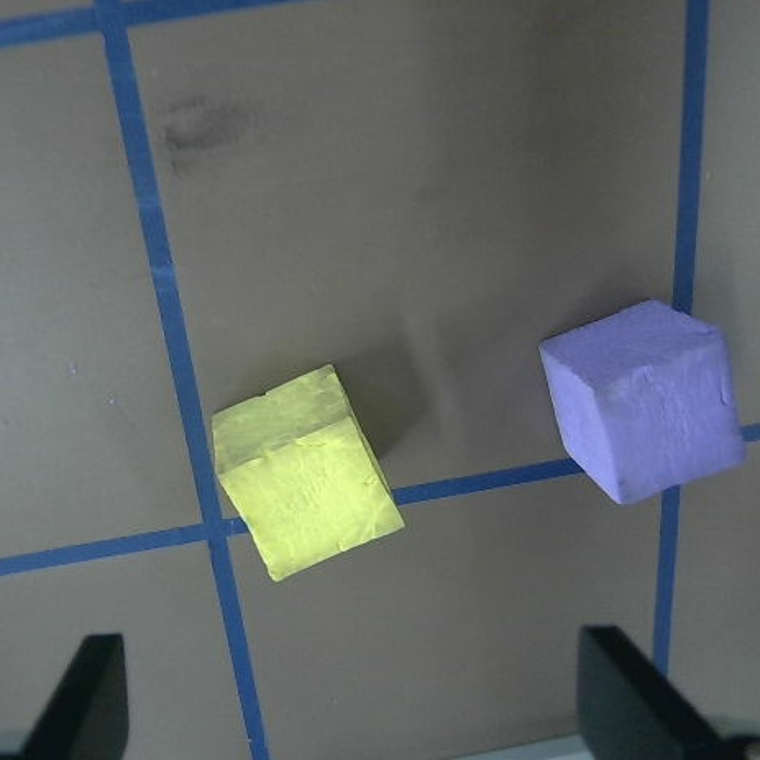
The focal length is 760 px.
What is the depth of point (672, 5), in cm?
31.1
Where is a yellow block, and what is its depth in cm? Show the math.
Pixel: (307, 494)
Opposite edges: (264, 394), (335, 555)
Span in pixels = √((335 - 264)² + (555 - 394)²) = 176 px
True span ≈ 7.8 cm
Depth = focal length × true span / span in pixels = 760 × 7.8 / 176 = 33.7 cm
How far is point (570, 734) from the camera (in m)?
0.46
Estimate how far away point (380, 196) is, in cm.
32.8
